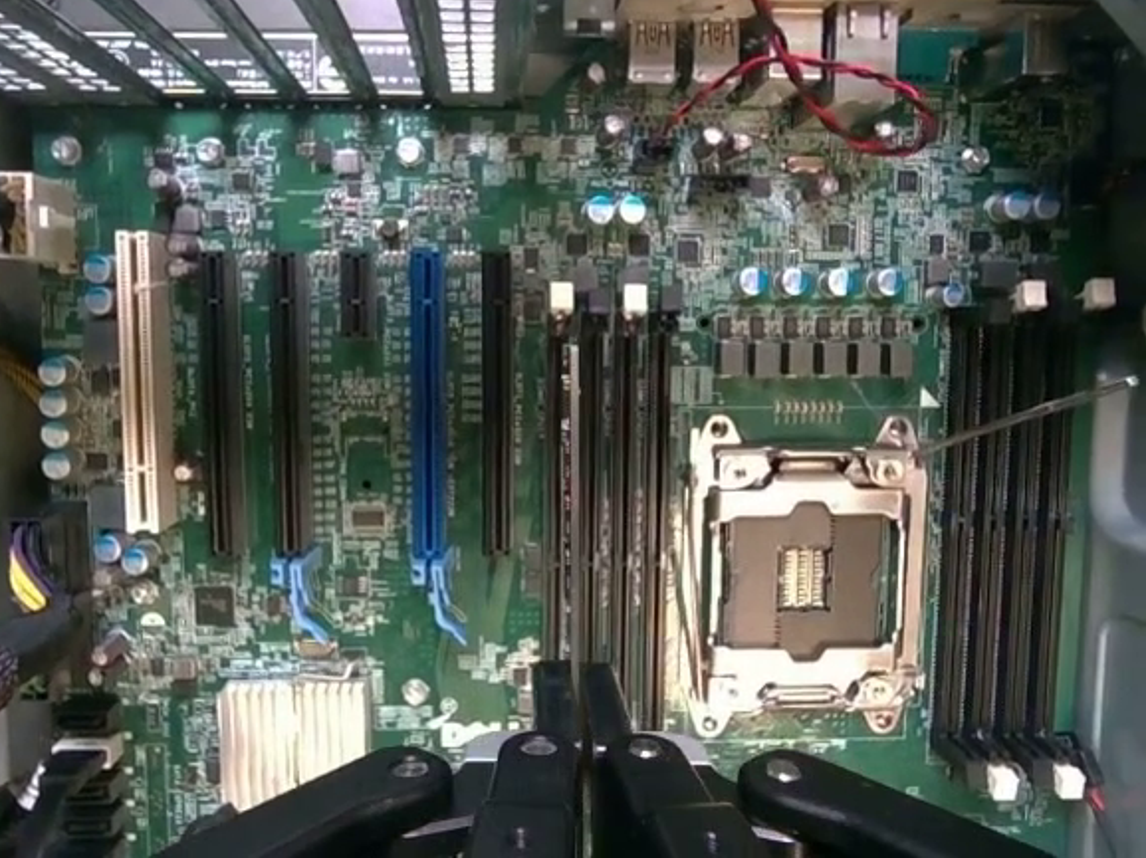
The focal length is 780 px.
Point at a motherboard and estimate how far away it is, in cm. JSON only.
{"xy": [437, 401], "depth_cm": 22.8}
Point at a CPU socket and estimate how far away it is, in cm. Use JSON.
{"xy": [802, 579], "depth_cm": 24.2}
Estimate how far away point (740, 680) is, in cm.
24.2
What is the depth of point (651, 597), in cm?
24.1
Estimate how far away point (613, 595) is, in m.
0.24
